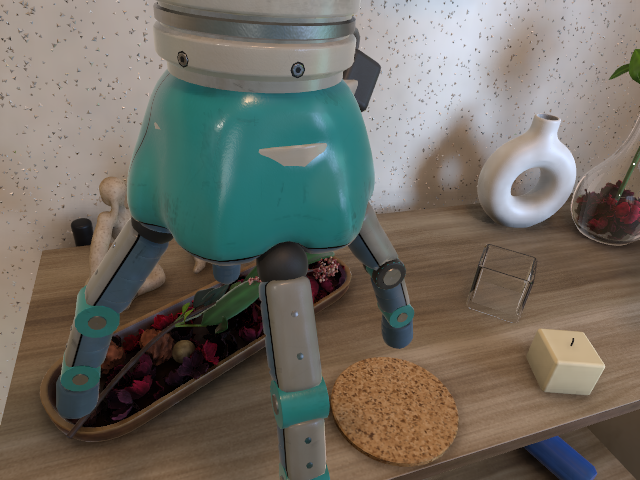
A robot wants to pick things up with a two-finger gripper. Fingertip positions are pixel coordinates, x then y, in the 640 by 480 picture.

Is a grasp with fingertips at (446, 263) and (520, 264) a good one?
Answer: No

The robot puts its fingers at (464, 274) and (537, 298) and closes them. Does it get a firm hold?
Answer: Yes

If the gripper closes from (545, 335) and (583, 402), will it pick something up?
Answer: Yes

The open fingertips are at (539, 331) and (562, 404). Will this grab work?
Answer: Yes

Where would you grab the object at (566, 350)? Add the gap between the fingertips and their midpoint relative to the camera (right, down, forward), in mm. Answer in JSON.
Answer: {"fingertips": [[519, 347], [606, 384]], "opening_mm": 71, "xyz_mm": [210, 109, 406]}

